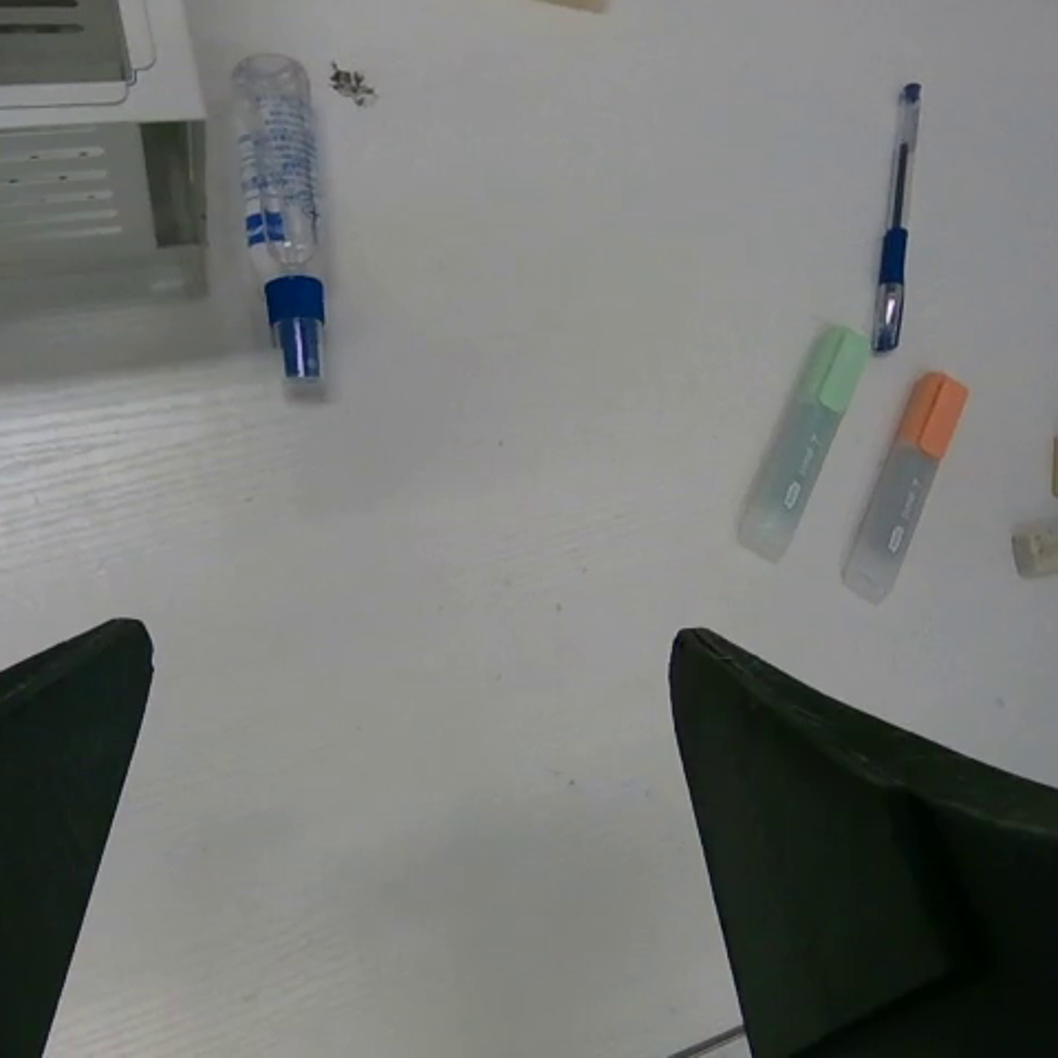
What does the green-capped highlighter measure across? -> about 2.6 cm
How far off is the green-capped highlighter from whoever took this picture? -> about 40.1 cm
